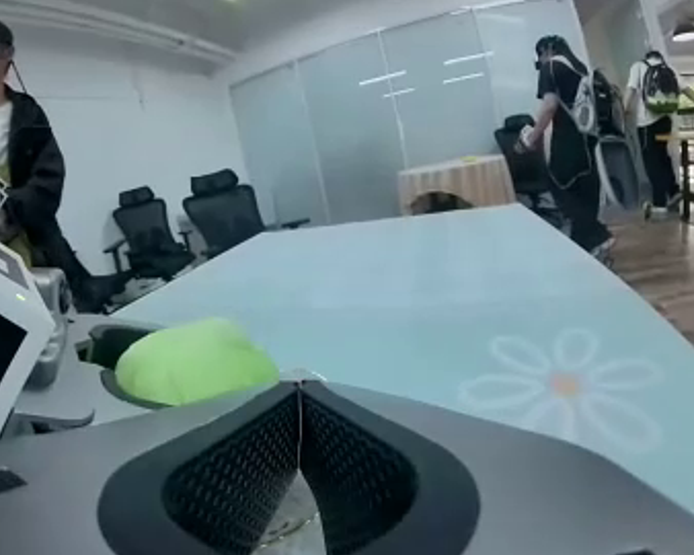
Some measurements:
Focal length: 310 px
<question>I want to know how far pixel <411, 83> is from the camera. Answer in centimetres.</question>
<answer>Roughly 292.7 centimetres.</answer>
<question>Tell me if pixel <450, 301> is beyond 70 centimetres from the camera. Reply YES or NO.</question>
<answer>NO</answer>
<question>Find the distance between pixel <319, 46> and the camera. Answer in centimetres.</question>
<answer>It's about 296.2 centimetres away.</answer>
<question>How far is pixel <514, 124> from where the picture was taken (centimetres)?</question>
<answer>267.5 centimetres or so.</answer>
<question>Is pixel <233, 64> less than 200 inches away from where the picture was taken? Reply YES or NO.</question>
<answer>YES</answer>
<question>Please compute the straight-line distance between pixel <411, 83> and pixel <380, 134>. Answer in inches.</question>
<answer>That's roughly 26.0 inches.</answer>
